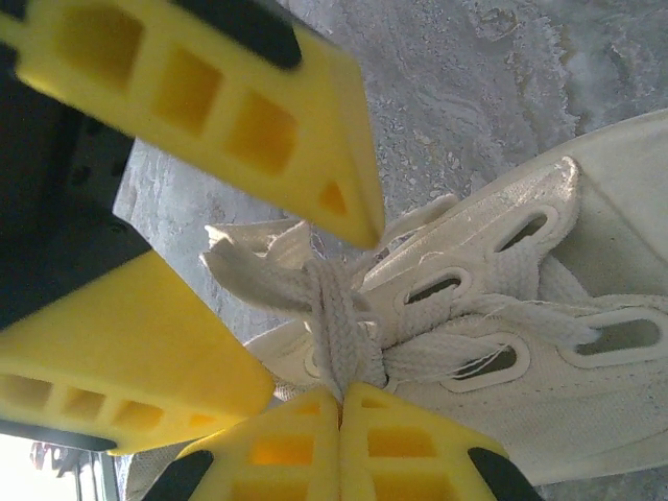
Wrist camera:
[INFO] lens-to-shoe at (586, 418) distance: 9.5 centimetres
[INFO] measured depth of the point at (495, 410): 10.1 centimetres
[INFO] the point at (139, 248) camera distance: 12.7 centimetres
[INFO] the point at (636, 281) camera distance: 9.8 centimetres
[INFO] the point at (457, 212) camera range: 14.5 centimetres
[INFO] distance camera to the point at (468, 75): 20.6 centimetres
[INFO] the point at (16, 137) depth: 8.5 centimetres
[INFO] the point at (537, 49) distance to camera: 18.5 centimetres
